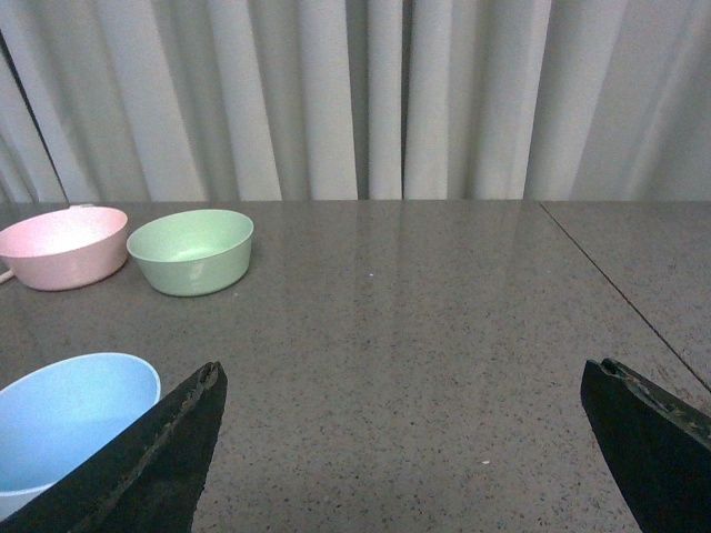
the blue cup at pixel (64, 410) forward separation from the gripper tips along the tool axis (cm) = 8
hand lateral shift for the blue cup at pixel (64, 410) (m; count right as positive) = -0.16
